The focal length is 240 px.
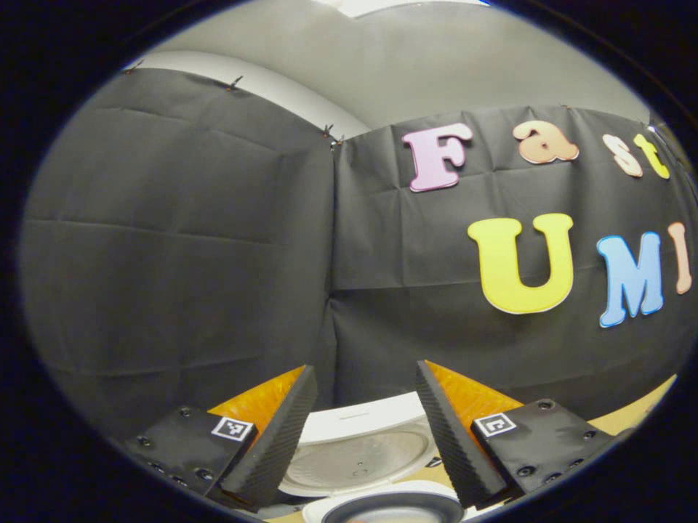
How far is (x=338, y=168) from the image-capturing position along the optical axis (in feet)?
3.54

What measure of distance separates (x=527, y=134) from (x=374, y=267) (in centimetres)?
91.0

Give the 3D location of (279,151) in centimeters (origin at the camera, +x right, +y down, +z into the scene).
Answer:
(-29.4, -51.5, 83.4)

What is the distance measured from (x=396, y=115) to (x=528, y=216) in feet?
8.66

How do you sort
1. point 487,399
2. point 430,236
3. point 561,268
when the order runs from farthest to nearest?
point 430,236
point 561,268
point 487,399

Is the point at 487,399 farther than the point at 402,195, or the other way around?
the point at 402,195

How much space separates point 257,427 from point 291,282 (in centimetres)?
73.5

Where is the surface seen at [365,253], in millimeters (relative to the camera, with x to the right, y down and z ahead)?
(60, -35, 860)

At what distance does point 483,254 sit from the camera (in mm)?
611

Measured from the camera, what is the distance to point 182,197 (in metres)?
0.51

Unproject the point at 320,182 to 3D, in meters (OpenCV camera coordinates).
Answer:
(-0.136, -0.413, 1.014)

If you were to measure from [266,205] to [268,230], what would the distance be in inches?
4.14

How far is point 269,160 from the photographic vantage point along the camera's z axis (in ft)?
2.57

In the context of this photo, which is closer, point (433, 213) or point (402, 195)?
point (433, 213)

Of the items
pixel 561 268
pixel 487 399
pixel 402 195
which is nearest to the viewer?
pixel 487 399

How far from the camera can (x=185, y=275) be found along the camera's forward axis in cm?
50.5

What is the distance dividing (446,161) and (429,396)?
36.10 inches

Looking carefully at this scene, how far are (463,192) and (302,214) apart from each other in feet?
2.01

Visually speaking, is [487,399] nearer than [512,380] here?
Yes

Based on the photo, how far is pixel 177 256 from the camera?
49.0cm

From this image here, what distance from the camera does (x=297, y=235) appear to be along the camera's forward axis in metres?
0.85

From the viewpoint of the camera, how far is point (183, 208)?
511 mm

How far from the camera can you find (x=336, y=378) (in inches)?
30.46
